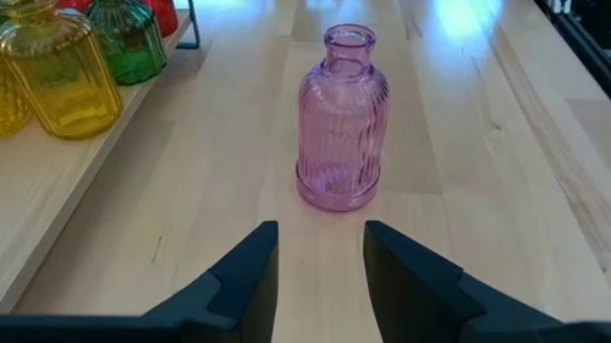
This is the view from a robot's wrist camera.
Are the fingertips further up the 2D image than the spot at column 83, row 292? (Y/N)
Y
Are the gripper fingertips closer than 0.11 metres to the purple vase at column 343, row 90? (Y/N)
N
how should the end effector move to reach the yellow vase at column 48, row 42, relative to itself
Left: 0.16 metres, up: 0.05 metres, forward: 0.16 metres
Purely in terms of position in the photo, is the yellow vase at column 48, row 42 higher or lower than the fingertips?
Higher
